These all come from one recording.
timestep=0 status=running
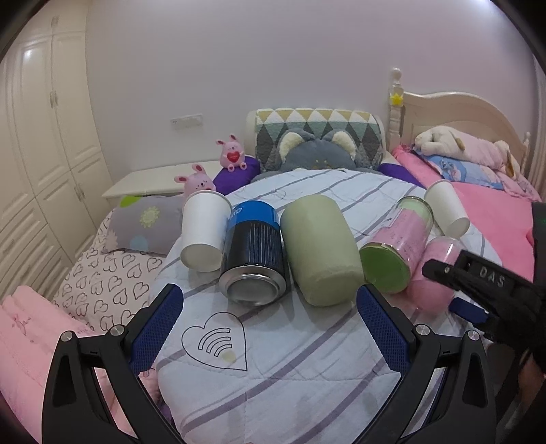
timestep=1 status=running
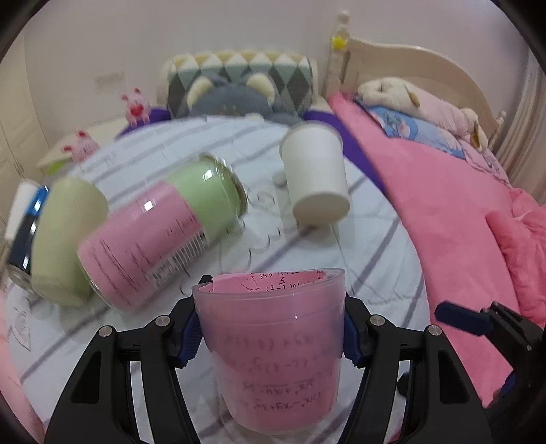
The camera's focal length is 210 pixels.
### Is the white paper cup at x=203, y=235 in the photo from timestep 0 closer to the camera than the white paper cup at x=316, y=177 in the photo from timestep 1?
No.

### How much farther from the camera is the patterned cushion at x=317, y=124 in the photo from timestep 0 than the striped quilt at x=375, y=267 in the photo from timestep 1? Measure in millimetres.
766 millimetres.

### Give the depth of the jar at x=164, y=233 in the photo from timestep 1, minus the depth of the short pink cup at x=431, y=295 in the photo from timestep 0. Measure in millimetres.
-25 millimetres.

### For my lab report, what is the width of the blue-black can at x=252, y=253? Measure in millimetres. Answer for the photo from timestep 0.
61 millimetres.

